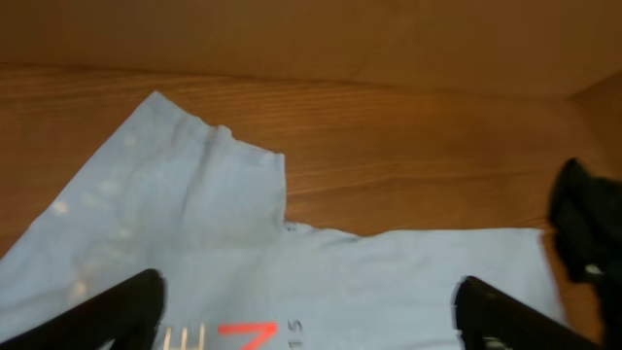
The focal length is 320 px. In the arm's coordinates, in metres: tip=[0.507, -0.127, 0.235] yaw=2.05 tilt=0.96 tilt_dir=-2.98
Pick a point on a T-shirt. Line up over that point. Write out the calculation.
T-shirt: pixel (169, 205)
Spot straight below the gripper: (205, 309)
Gap right in the picture ≈ -0.048 m
Gap up in the picture ≈ 0.092 m
Picture right, in the arm's axes = (cos(yaw), sin(yaw)) = (cos(2.05), sin(2.05)) = (-0.461, 0.887)
Picture up, in the arm's axes = (-sin(yaw), cos(yaw)) = (-0.887, -0.461)
Move = gap right · picture right + gap up · picture up = -0.048 · (-0.461, 0.887) + 0.092 · (-0.887, -0.461) = (-0.059, -0.085) m
New position = tip + move = (0.507, -0.127) + (-0.059, -0.085) = (0.448, -0.212) m
Length of the move = √((-0.059)² + (-0.085)²) = 0.103 m
Lined up before moving (within 0.02 m)? 0.103 ≥ 0.02, so no
